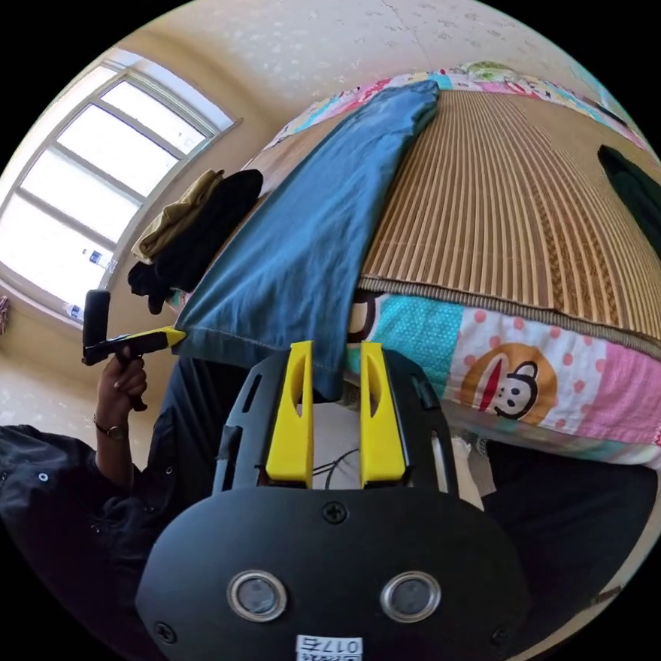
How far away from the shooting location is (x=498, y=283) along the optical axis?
11.3cm

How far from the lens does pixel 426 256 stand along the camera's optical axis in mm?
147

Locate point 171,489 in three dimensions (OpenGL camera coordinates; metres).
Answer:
(-0.225, -0.212, -0.188)

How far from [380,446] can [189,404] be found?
34.8 cm

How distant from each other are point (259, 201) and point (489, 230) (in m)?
0.475

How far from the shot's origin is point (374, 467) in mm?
56

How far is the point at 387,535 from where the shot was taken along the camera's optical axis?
34 millimetres

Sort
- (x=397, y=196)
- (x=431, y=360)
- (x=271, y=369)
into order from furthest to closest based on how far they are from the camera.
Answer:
(x=397, y=196), (x=431, y=360), (x=271, y=369)

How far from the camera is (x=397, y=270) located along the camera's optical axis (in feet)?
0.505

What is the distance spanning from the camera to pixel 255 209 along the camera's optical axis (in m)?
0.426

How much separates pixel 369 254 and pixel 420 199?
0.085m

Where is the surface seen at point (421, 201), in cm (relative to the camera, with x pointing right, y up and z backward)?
(8.7, 12.8, -17.5)

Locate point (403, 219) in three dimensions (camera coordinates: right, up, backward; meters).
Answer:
(0.066, 0.104, -0.175)

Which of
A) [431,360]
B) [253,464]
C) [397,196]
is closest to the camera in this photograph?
[253,464]

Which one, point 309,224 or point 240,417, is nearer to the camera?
point 240,417

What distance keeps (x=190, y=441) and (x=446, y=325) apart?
358 mm

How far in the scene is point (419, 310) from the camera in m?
0.137

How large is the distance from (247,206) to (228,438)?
0.522 metres

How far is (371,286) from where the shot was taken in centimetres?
15.9

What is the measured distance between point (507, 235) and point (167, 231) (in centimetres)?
59.5

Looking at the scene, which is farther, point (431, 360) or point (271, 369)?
point (431, 360)

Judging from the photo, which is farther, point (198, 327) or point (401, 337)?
point (198, 327)

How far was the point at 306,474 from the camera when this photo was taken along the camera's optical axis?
0.181 ft
